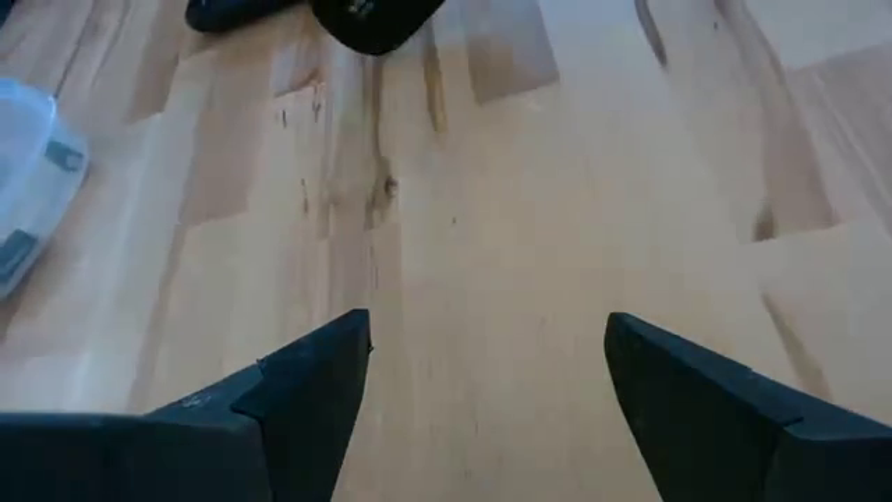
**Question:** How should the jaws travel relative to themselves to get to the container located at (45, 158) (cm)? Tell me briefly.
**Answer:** Roughly 27.5 cm left, 1.6 cm up and 19.8 cm forward.

